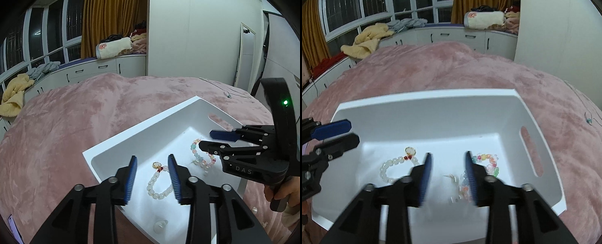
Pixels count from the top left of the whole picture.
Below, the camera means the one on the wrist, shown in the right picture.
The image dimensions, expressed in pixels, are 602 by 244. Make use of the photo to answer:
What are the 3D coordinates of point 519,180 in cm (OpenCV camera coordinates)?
(10.8, 9.3, 16.3)

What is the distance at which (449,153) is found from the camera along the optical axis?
21.1cm

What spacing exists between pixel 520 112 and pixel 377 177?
254 millimetres

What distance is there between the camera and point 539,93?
307 millimetres

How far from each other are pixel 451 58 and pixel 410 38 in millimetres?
1531

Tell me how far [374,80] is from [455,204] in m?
0.363

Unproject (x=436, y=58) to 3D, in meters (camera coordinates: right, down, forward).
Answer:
(-0.051, -0.219, 0.391)

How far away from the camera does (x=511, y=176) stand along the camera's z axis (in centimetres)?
18.0

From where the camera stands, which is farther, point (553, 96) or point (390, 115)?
point (553, 96)

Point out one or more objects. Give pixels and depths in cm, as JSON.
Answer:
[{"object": "white rectangular plastic bin", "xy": [428, 114], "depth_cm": 17.5}]

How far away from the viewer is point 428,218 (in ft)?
0.459

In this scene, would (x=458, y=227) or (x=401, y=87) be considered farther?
(x=401, y=87)

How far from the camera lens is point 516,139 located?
0.589ft

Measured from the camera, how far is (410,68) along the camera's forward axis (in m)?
0.330

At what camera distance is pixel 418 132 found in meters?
0.203

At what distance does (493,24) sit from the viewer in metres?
0.934

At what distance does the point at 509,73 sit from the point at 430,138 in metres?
0.357
